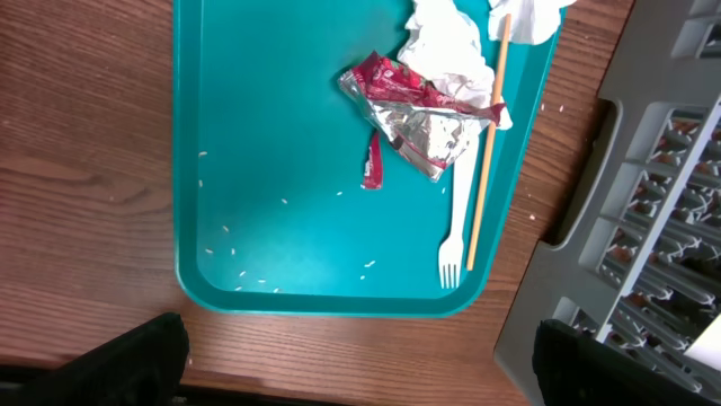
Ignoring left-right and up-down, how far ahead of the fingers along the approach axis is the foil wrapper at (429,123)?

roughly 22.2 cm

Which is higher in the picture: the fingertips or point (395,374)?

the fingertips

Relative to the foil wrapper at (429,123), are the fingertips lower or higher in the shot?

lower

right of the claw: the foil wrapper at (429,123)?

yes

